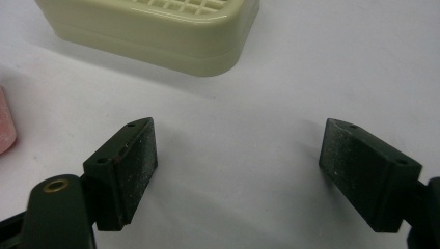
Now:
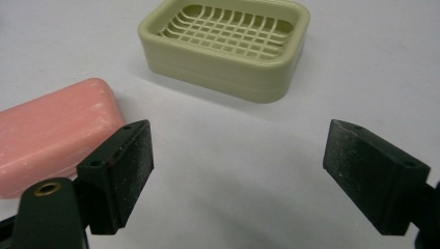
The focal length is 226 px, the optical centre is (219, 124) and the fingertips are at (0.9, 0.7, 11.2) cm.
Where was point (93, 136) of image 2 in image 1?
out of view
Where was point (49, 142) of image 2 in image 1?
out of view
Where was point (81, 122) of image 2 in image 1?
out of view
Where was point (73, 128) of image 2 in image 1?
out of view
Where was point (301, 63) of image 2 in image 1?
[256, 23]
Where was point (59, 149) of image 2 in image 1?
out of view
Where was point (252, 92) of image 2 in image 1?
[191, 62]
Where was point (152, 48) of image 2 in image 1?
[56, 5]
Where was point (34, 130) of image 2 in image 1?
out of view
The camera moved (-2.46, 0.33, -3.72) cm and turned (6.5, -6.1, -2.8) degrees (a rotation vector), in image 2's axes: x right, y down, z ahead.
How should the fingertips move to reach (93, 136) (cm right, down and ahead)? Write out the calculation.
Match in image 1: out of view, so can't triangulate
Depth by eye ≈ 12.7 cm
Right of the camera = (x - centre x) * depth / focal length = (93 - 219) * 12.7 / 226 = -7.1 cm
Down from the camera = (y - centre y) * depth / focal length = (136 - 124) * 12.7 / 226 = 0.7 cm
Offset = (right, down, depth) - fingertips = (-7.1, 0.7, 12.7) - (0.9, 0.7, 11.2) = (-8.0, 0.0, 1.5) cm
Between the fingers? no
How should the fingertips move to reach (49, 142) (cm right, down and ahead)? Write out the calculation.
Match in image 1: out of view, so can't triangulate
Depth by eye ≈ 12.3 cm
Right of the camera = (x - centre x) * depth / focal length = (49 - 219) * 12.3 / 226 = -9.3 cm
Down from the camera = (y - centre y) * depth / focal length = (142 - 124) * 12.3 / 226 = 1.0 cm
Offset = (right, down, depth) - fingertips = (-9.3, 1.0, 12.3) - (0.9, 0.7, 11.2) = (-10.2, 0.3, 1.1) cm
Between the fingers? no
